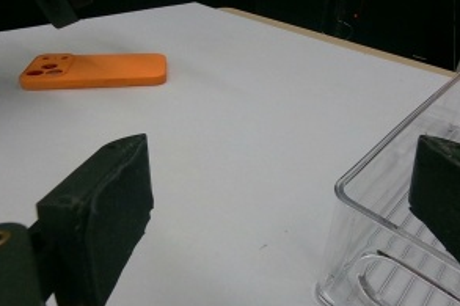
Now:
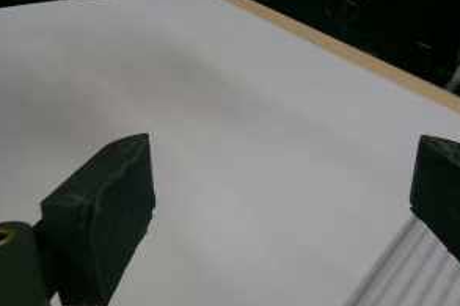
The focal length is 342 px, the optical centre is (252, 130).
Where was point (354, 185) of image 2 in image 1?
[362, 134]
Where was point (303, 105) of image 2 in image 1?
[308, 81]
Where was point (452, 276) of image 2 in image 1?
out of view
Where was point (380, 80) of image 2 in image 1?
[378, 60]
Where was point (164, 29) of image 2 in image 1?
[174, 35]
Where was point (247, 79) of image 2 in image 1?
[254, 65]
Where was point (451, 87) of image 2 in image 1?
hidden
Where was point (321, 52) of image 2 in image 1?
[319, 43]
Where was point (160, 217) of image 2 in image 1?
[189, 163]
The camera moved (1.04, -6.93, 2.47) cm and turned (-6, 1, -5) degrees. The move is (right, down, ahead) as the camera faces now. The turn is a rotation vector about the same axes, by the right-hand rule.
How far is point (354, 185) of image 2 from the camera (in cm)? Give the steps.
Same point in image 1: (362, 134)
Lens distortion: small
With the camera's turn undone = (362, 134) rotated by (6, -1, 5) degrees = (357, 108)
Parallax in y = 108 - 185 = -77 px
Pixels from centre = 108 - 130 = -22 px
Depth = (focal length * move down - pixels from centre * move ahead) / parallax = (342 * (-6.93) - (-22) * 2.47) / (-77) = (-2370.06 - (-54.34)) / (-77) = -2315.72 / (-77) = 30.1 cm
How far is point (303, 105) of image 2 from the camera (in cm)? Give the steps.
Same point in image 1: (308, 81)
Lens distortion: small
With the camera's turn undone = (308, 81) rotated by (6, -1, 5) degrees = (309, 49)
Parallax in y = 49 - 105 = -56 px
Pixels from centre = 49 - 130 = -81 px
Depth = (focal length * move down - pixels from centre * move ahead) / parallax = (342 * (-6.93) - (-81) * 2.47) / (-56) = (-2370.06 - (-200.07)) / (-56) = -2169.99 / (-56) = 38.7 cm
